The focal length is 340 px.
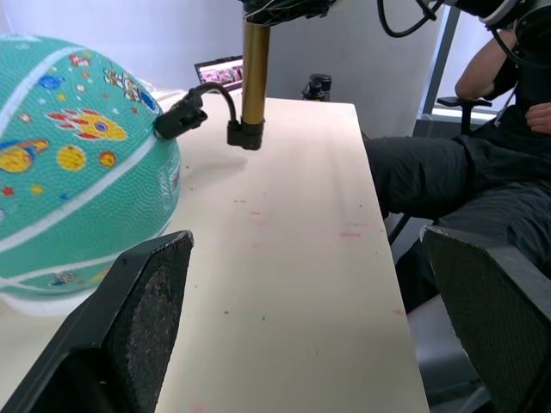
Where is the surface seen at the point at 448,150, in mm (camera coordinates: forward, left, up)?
(892, -470, 149)

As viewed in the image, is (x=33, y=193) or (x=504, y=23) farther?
(x=504, y=23)

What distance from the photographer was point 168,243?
85 mm

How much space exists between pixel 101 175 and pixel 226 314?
0.121 m

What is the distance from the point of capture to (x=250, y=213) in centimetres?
34.4

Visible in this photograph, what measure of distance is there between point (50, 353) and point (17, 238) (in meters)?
0.138

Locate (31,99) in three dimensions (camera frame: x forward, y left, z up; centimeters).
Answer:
(16.4, 11.7, 5.2)

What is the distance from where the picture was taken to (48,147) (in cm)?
16.2

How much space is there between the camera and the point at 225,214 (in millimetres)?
339

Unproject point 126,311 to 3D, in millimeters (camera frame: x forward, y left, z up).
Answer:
(61, 26, -19)

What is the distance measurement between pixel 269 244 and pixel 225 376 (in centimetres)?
12.8

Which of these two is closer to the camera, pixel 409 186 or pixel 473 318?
pixel 473 318

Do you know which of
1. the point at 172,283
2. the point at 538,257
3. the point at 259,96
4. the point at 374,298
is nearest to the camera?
the point at 172,283

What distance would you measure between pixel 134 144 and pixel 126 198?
0.032 meters

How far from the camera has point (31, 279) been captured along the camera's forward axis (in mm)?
183

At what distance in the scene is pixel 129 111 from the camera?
7.88 inches

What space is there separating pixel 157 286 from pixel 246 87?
0.329 meters

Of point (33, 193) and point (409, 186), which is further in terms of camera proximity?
point (409, 186)

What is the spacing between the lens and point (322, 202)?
14.68 inches

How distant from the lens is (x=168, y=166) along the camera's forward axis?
0.223 metres

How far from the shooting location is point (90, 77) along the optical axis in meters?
0.192

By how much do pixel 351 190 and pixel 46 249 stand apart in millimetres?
315

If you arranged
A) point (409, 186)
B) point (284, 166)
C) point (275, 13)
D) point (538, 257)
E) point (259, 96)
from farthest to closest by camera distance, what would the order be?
point (409, 186) → point (538, 257) → point (284, 166) → point (259, 96) → point (275, 13)
